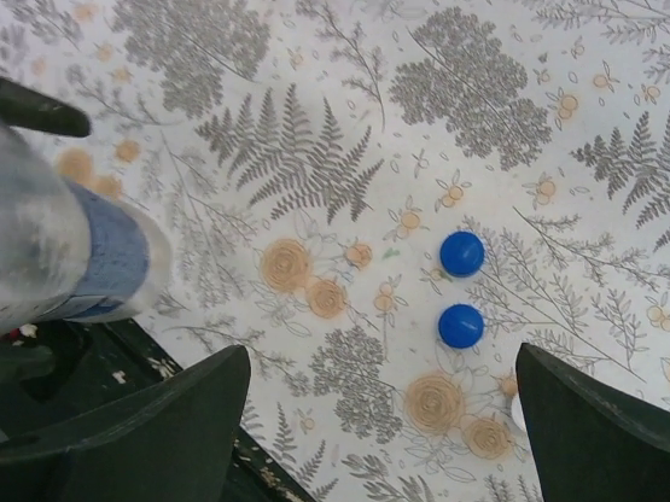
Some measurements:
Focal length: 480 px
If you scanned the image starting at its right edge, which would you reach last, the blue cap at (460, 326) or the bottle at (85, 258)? the bottle
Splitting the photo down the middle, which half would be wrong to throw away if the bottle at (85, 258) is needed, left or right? left
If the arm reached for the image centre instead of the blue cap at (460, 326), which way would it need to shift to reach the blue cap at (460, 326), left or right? right
